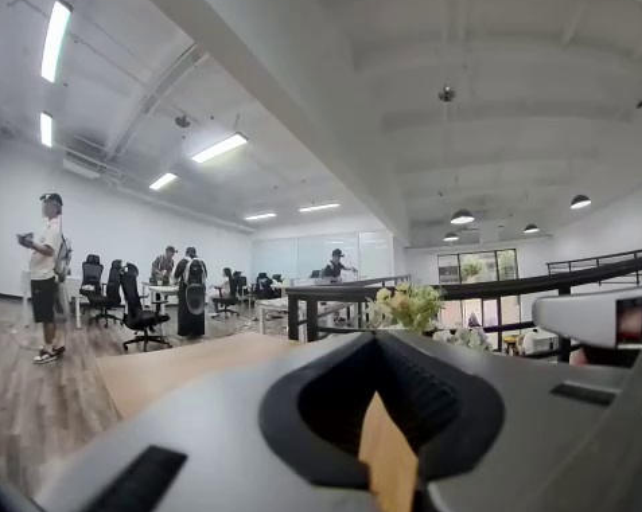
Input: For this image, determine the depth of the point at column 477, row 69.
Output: 139.5 centimeters
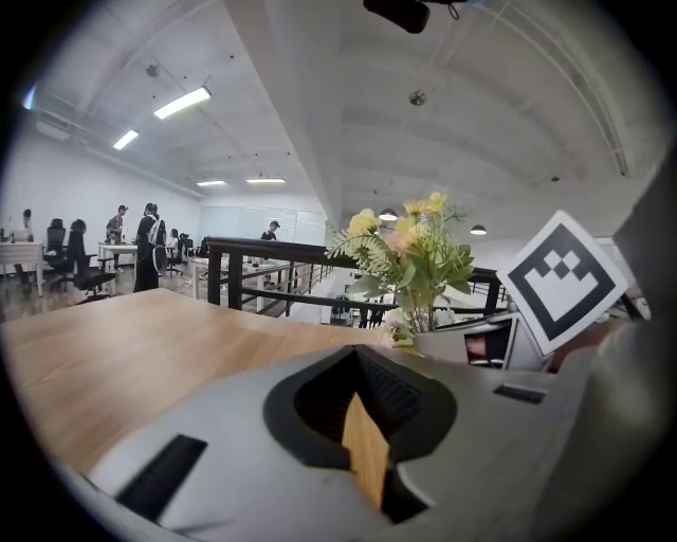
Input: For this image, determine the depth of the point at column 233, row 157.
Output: 341.9 centimeters
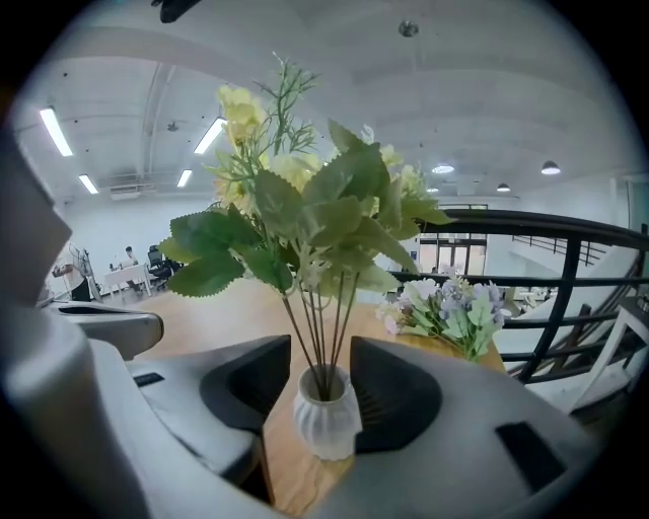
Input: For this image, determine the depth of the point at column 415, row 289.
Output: 29.5 centimeters
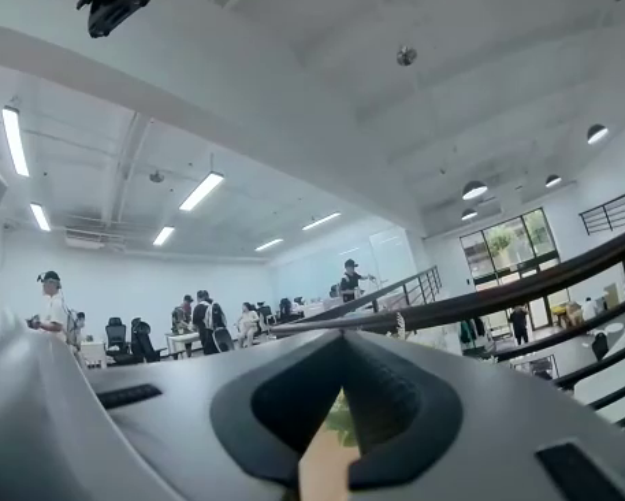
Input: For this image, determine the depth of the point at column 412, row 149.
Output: 353.2 centimeters
